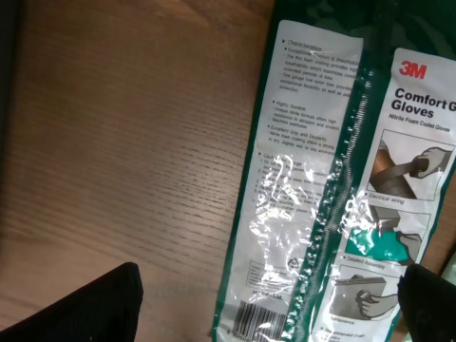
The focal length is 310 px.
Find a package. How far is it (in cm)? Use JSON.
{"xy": [381, 67], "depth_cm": 17.8}
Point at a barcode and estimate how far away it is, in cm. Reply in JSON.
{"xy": [258, 322], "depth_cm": 22.8}
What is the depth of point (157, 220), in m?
0.227
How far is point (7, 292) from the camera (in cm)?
25.2
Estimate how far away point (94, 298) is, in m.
0.073
